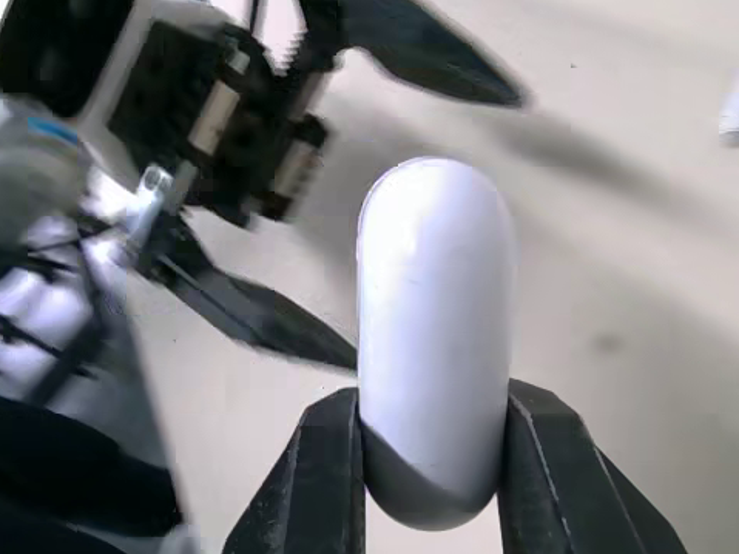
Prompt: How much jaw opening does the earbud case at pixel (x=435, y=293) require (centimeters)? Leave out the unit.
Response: 2.0

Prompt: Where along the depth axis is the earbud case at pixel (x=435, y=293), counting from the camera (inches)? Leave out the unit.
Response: 3.0

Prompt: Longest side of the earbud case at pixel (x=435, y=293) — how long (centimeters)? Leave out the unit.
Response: 5.0

